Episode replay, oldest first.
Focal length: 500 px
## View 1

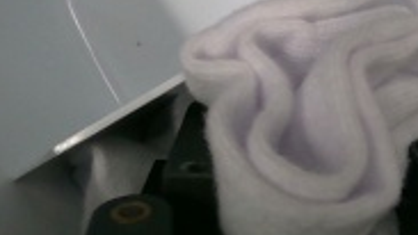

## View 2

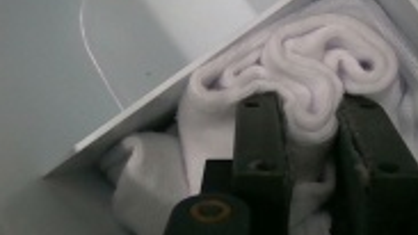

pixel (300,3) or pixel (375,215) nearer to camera pixel (375,215)
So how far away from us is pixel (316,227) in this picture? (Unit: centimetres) 8.7cm
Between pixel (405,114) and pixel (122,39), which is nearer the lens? pixel (405,114)
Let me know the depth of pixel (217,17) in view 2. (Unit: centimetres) 14.9cm
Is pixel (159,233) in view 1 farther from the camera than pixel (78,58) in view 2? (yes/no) no
